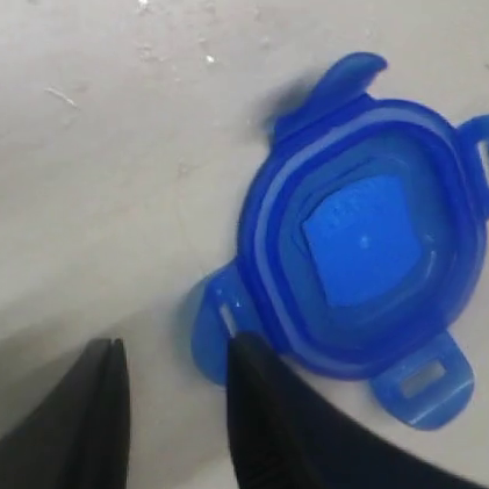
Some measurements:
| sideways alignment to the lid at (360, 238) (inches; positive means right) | 2.1 |
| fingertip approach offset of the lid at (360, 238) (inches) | 2.3 |
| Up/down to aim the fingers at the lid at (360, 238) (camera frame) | up |
